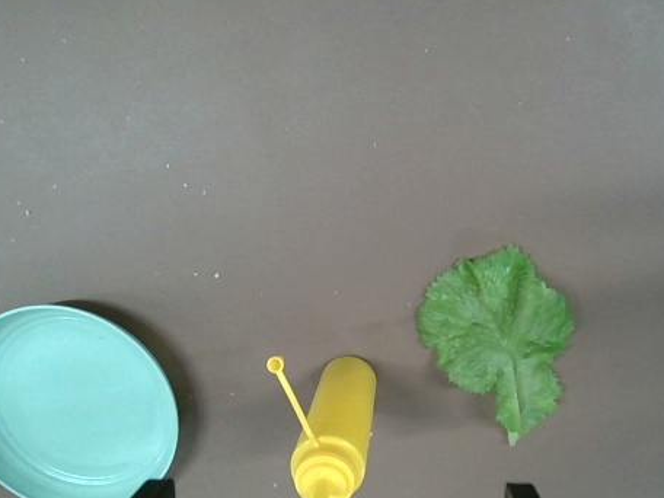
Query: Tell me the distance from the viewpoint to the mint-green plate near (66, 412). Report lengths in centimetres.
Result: 50.4
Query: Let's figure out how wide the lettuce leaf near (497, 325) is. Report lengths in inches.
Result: 5.6
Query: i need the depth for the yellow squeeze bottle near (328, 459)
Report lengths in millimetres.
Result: 339
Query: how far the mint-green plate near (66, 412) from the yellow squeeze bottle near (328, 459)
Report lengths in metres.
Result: 0.302
